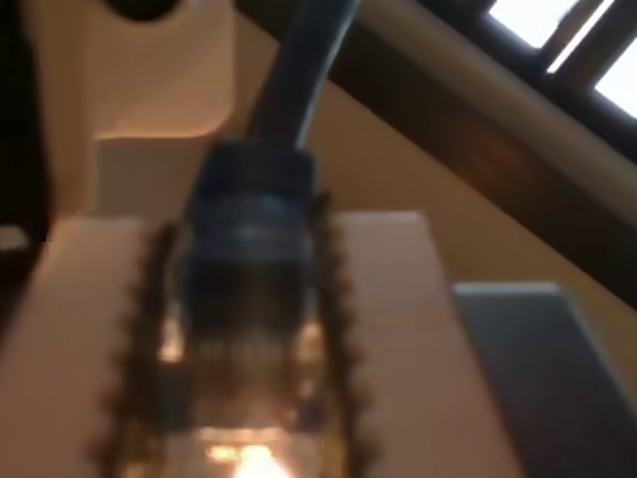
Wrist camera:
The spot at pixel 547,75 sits 3.3 metres from the camera.
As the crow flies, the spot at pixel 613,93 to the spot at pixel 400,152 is 0.6 metres.
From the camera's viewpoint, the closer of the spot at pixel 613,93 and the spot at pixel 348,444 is the spot at pixel 348,444.
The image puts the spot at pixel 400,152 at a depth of 3.4 metres.
